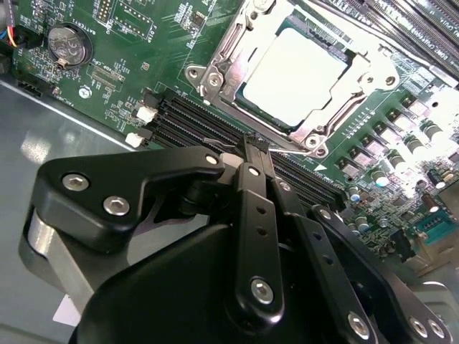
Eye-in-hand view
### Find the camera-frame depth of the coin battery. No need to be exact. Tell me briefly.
Maybe 153 mm.

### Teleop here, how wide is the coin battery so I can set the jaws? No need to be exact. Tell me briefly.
23 mm or so.

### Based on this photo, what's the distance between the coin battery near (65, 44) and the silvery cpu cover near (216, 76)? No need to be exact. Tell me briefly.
It comes to 84 mm.

